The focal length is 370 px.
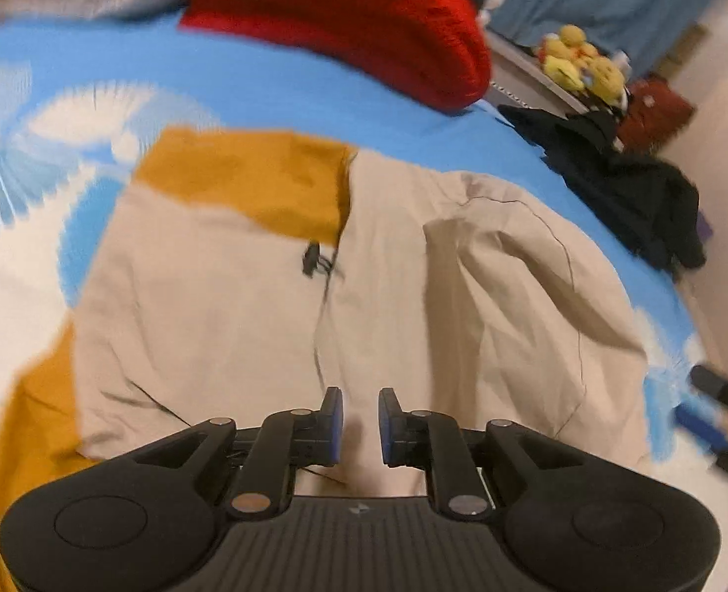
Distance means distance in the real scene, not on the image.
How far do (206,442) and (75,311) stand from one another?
164 mm

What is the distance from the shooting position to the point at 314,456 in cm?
9.6

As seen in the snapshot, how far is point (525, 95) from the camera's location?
3.059 feet

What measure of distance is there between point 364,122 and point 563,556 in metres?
0.471

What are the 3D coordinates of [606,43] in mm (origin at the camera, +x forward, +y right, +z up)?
(1187, 1209, 1278)

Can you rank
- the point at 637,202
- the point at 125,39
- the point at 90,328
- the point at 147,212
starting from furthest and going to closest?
the point at 637,202 → the point at 125,39 → the point at 147,212 → the point at 90,328

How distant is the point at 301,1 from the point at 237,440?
0.565 m

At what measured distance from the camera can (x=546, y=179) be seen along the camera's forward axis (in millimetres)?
606

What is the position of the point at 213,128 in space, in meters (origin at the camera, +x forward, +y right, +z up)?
(0.313, -0.149, 0.168)

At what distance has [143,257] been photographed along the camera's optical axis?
0.640 ft

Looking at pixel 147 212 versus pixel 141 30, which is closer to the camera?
pixel 147 212

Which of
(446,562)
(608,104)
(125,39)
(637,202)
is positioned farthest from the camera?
(608,104)

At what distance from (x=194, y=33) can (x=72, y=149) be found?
0.349 m

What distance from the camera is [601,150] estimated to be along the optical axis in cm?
71.7

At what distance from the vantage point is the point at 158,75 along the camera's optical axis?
33.1 centimetres

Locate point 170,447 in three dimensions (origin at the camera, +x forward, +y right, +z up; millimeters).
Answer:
(75, -48, -37)

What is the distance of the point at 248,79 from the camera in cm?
39.1

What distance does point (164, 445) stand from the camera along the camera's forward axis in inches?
2.92

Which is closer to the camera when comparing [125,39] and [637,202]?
[125,39]

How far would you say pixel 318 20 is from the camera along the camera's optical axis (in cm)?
43.3

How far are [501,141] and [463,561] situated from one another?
2.258ft

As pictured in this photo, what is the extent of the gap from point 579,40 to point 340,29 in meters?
1.041

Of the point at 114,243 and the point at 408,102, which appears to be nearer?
the point at 114,243
